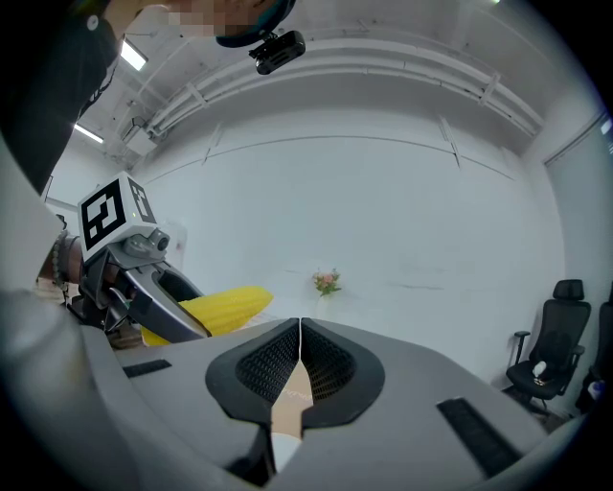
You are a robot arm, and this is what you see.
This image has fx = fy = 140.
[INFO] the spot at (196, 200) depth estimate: 115.4 centimeters.
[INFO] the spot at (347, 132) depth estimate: 89.4 centimeters.
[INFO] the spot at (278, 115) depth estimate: 107.8 centimeters.
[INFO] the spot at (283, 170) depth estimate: 96.4 centimeters.
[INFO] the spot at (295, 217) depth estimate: 89.6 centimeters.
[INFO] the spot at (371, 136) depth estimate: 84.9 centimeters.
